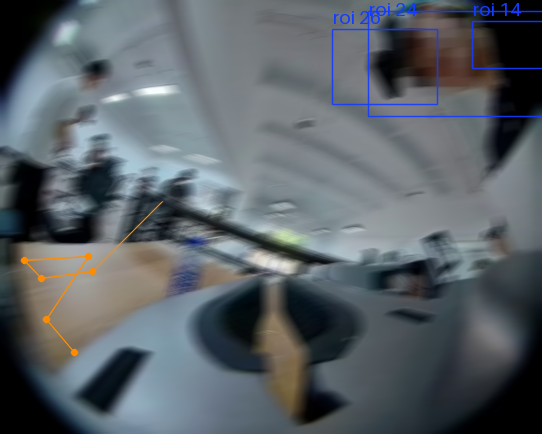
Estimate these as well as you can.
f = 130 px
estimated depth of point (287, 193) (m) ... 6.17
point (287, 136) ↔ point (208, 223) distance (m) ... 3.47
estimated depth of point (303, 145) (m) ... 3.45
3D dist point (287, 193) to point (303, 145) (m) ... 2.88
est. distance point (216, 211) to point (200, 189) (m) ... 1.21
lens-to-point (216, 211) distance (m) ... 5.19
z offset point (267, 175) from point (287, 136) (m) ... 2.00
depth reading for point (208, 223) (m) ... 0.90
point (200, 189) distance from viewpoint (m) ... 5.13
